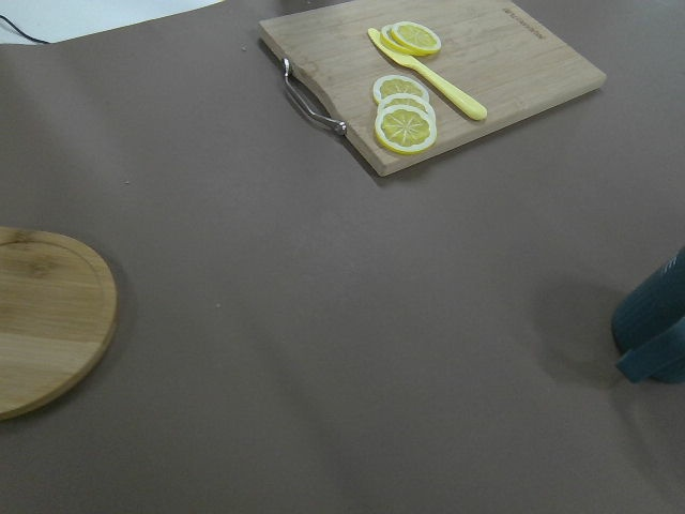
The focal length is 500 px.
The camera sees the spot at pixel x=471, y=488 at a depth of 31.4 cm.
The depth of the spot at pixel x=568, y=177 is 49.1 cm.
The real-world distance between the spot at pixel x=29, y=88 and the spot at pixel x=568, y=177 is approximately 52.0 cm.
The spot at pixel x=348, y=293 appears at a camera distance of 38.3 cm.
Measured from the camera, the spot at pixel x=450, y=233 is 43.0 cm away.
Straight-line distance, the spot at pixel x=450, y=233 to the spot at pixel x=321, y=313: 13.9 cm.
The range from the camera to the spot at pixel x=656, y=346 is 32.3 cm.
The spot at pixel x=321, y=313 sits 37.0 cm from the camera.
